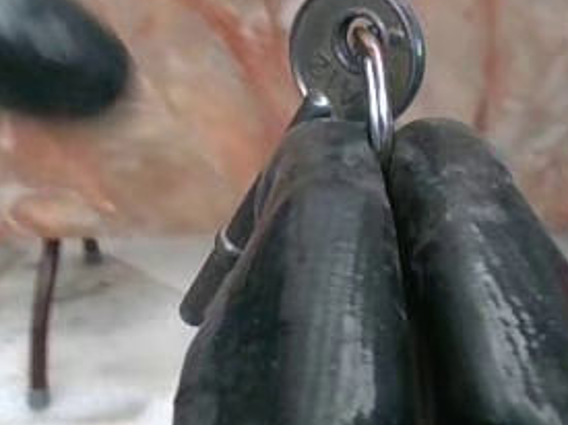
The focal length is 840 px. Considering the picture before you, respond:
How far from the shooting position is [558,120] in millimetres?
962

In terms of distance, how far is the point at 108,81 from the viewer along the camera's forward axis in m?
0.11

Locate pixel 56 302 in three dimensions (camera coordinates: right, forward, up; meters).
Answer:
(-0.329, 1.249, -0.126)

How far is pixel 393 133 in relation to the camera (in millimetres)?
96

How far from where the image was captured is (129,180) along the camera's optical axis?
0.98 metres

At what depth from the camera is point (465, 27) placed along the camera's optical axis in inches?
35.14

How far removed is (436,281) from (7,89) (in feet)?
0.23

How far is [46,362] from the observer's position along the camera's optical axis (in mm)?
1166

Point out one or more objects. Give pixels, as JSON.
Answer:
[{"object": "keys", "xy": [356, 50]}]

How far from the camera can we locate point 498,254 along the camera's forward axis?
0.212 feet

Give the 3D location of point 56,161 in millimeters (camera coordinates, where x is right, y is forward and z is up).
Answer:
(-256, 958, 61)

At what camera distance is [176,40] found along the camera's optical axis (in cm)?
88.5

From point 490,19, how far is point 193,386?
88.2 centimetres
